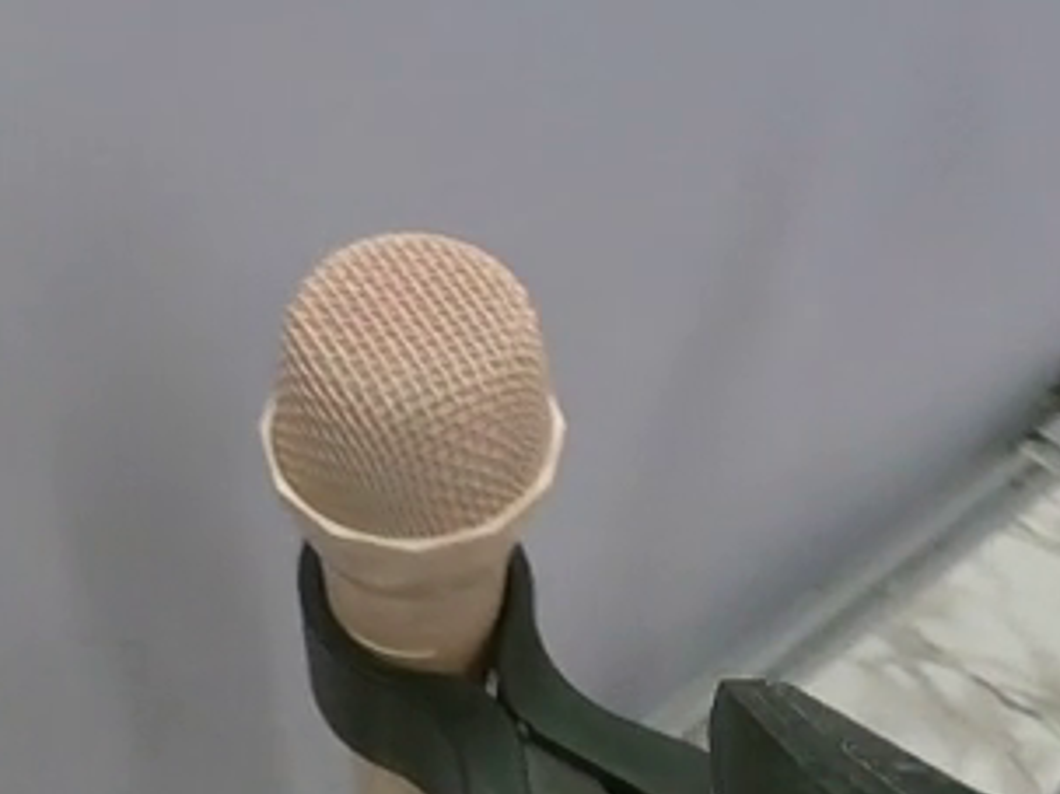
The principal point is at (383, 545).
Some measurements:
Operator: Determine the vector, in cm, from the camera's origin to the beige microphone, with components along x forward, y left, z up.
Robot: (19.7, -0.4, 1.7)
